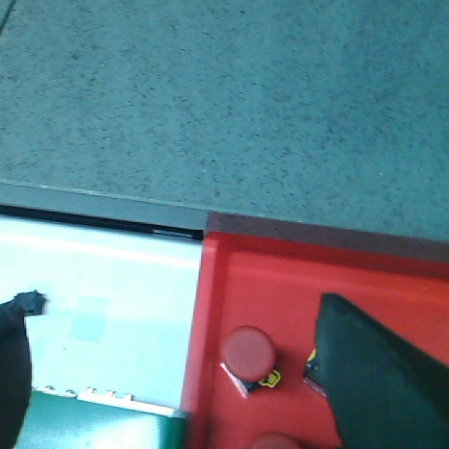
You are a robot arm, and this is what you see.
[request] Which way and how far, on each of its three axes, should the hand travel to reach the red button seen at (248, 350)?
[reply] 5.3 centimeters to the right, 14.1 centimeters down, 18.1 centimeters forward
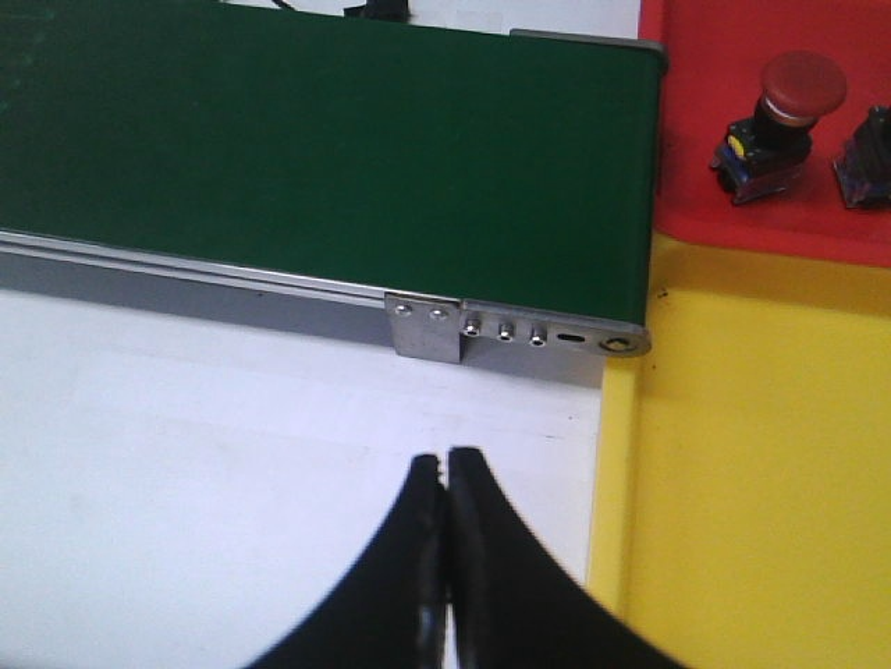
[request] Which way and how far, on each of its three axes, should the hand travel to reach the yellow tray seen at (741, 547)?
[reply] 12.9 centimeters to the right, 13.1 centimeters down, 15.4 centimeters forward
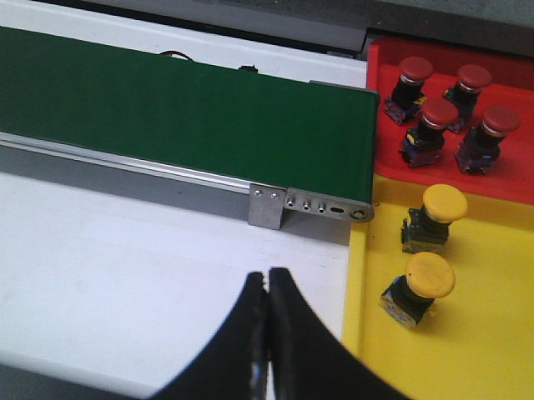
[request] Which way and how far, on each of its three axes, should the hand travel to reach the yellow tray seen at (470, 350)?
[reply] 17.6 centimeters to the right, 18.8 centimeters down, 19.4 centimeters forward
